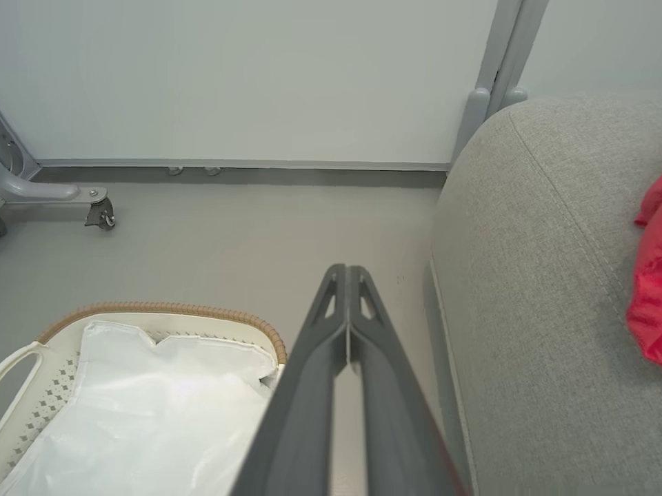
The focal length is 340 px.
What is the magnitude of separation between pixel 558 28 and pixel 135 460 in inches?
33.09

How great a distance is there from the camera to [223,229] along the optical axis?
2.291 feet

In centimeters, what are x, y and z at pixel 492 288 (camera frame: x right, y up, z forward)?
(13.9, -3.5, 28.9)

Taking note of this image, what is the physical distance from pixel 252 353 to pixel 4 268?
590mm

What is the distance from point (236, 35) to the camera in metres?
0.546

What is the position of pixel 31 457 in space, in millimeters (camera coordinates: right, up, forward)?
(-319, -224, 347)

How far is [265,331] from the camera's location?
37.7 centimetres

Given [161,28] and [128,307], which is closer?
[128,307]

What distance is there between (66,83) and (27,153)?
0.234 meters

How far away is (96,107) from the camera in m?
0.649

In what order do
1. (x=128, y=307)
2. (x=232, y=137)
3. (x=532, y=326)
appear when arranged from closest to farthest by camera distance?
1. (x=532, y=326)
2. (x=128, y=307)
3. (x=232, y=137)

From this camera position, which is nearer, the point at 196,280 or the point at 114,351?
the point at 114,351

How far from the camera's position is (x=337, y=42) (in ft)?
1.799

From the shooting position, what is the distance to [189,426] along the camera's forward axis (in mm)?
401

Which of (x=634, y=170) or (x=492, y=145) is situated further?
(x=492, y=145)

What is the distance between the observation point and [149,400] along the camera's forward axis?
0.423 m

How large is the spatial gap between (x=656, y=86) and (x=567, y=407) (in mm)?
685

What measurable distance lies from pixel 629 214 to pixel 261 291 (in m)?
0.502

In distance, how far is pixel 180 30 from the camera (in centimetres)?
54.5

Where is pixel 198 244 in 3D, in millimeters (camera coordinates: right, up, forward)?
(-262, 7, 673)

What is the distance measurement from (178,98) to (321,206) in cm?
34.4

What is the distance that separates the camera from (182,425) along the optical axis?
1.320ft

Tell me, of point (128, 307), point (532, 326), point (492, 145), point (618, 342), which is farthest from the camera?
point (128, 307)
